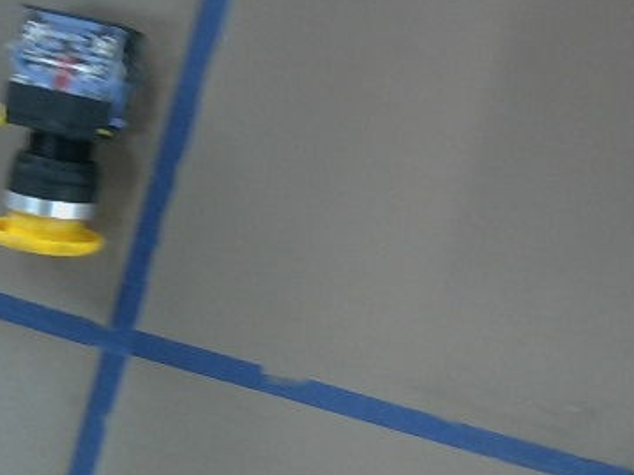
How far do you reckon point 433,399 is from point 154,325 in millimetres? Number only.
105
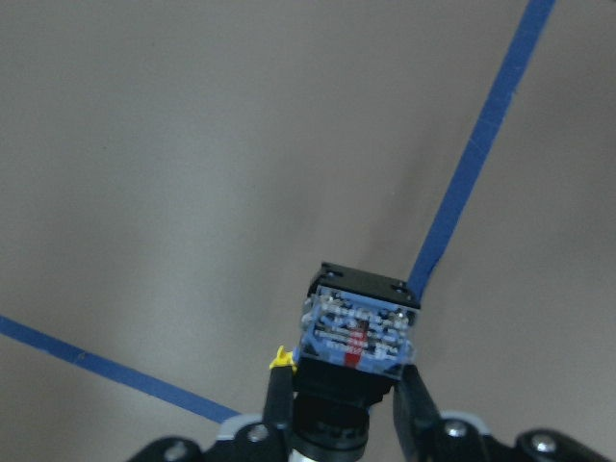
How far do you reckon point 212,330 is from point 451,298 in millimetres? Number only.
113
